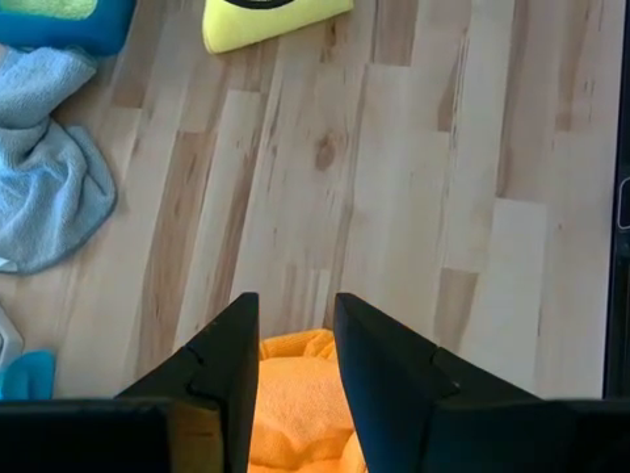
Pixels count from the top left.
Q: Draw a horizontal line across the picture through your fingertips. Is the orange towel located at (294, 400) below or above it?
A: below
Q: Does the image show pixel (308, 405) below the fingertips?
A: yes
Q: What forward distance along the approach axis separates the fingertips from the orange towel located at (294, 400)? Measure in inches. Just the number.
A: 6.4
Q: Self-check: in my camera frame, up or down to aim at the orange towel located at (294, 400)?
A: down
